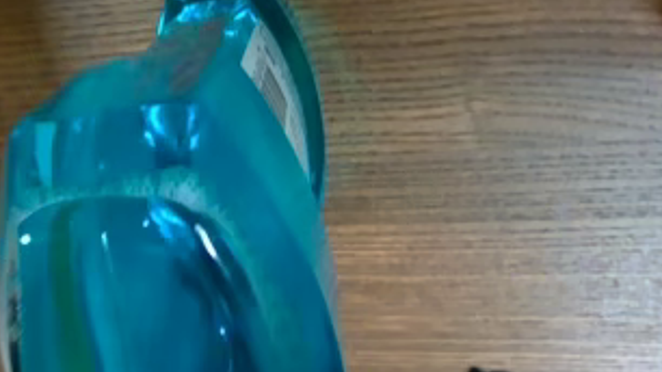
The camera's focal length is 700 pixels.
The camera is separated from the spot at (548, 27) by 7.6 inches.
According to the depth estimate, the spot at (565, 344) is 9.2 inches from the camera.
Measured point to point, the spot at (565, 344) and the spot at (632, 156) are 2.5 inches apart.
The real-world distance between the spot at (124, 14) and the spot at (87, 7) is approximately 0.4 inches.
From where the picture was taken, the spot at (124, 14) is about 7.3 inches away.
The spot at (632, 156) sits 8.3 inches from the camera.
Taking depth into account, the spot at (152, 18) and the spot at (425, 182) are 3.6 inches apart.
